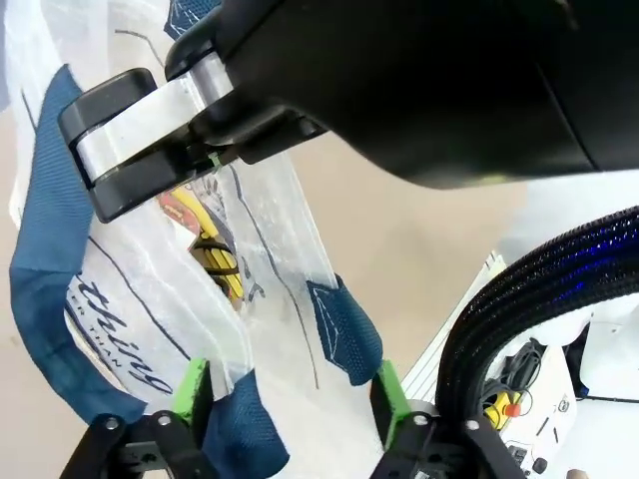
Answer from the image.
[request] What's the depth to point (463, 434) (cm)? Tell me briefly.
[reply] About 8 cm.
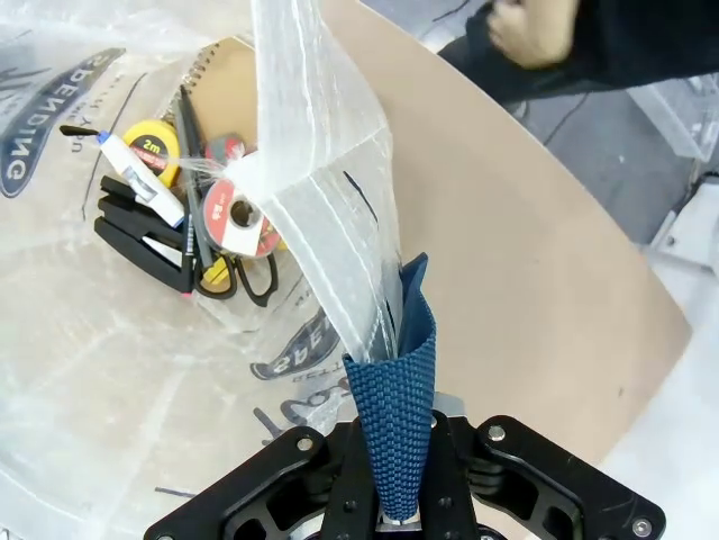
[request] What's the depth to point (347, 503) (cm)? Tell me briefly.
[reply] About 8 cm.
